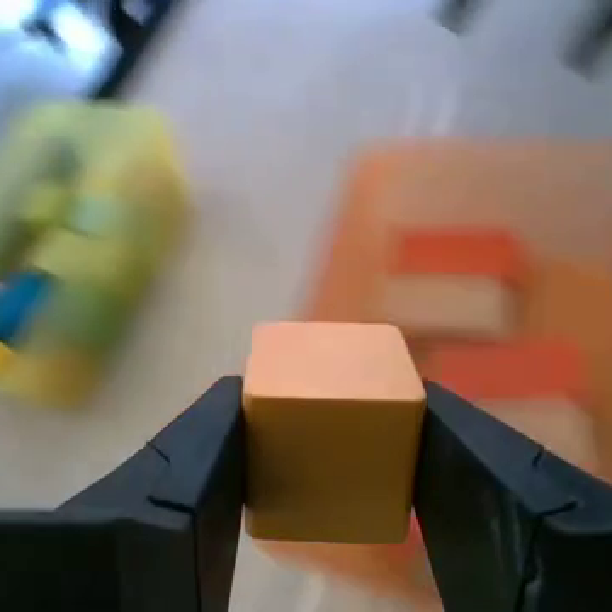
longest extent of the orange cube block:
1.6 in
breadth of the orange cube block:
1.1 in
